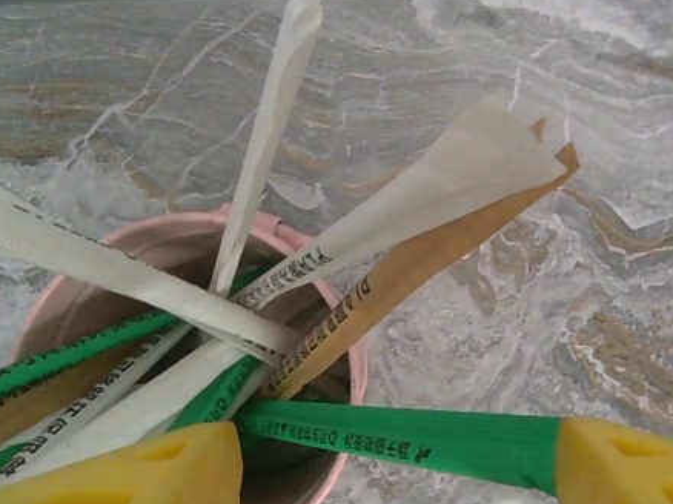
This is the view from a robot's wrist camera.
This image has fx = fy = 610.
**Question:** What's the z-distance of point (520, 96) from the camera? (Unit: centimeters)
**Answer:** Point (520, 96) sits about 28.6 cm away.

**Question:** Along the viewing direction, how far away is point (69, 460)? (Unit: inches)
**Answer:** Roughly 5.7 in.

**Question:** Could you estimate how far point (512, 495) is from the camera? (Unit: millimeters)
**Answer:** It's 262 mm away.

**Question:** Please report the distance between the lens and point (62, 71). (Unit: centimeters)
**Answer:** Roughly 30.7 cm.

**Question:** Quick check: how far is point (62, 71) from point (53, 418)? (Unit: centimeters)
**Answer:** Looks like 20.9 cm.

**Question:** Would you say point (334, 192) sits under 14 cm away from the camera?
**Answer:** nope

